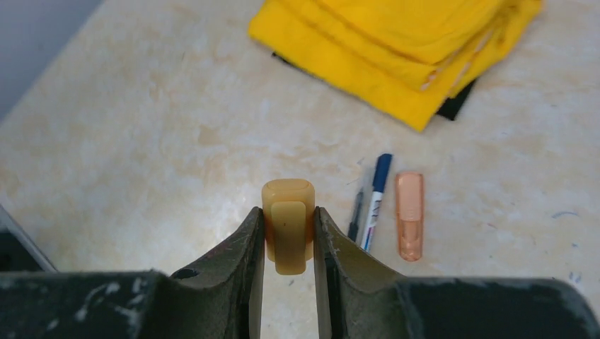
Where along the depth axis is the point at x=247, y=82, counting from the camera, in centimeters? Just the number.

38.7

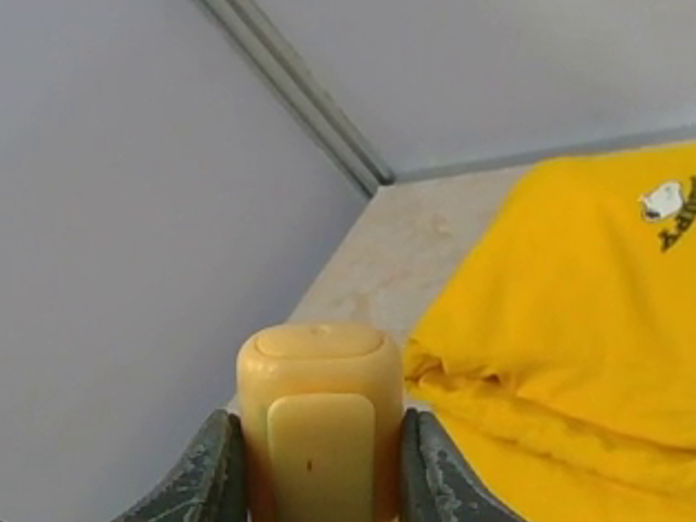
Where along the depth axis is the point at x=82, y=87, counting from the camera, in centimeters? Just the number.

84.3

